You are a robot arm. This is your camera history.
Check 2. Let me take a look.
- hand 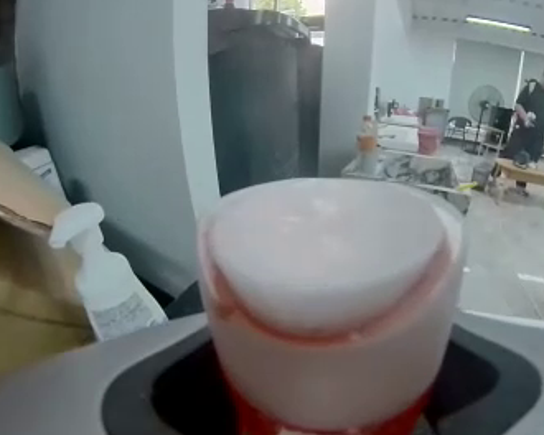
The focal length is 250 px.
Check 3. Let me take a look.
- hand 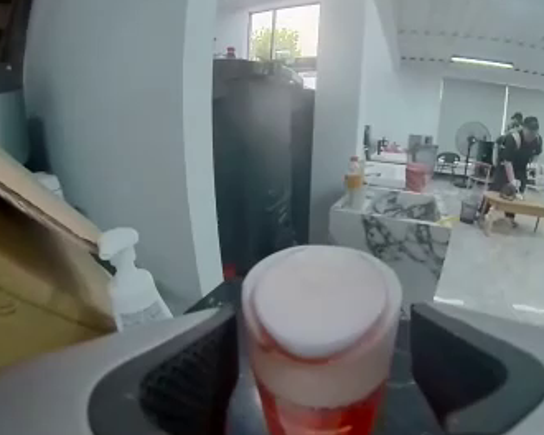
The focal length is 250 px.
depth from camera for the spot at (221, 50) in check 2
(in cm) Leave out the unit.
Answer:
64.9
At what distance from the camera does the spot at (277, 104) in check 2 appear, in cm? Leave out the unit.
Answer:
89.0
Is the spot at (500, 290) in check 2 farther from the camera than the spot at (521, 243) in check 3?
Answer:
no
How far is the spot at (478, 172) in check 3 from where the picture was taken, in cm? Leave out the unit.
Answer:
381.6
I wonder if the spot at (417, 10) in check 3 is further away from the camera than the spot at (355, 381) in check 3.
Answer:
yes
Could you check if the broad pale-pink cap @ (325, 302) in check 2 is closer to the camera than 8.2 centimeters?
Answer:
yes
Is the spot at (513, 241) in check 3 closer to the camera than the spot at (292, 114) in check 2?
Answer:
no
